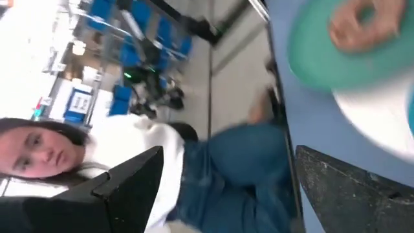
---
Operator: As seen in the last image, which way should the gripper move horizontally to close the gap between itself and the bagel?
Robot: right
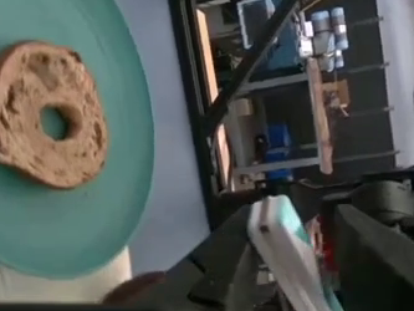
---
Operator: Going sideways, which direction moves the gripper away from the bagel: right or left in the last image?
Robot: right
